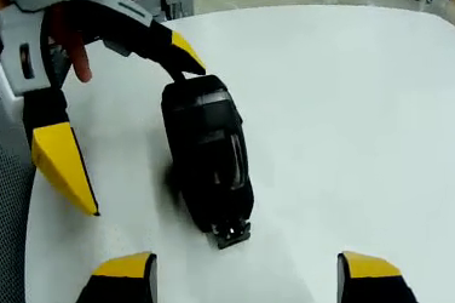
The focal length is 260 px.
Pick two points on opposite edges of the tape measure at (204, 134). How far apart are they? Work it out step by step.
Real size ≈ 10.2 cm
Endpoints: (197, 77), (218, 232)
Size in the image = √((218 − 197)² + (232 − 77)²) = 156 px
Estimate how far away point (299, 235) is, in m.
0.173
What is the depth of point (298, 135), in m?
0.245
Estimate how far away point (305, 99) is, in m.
0.285
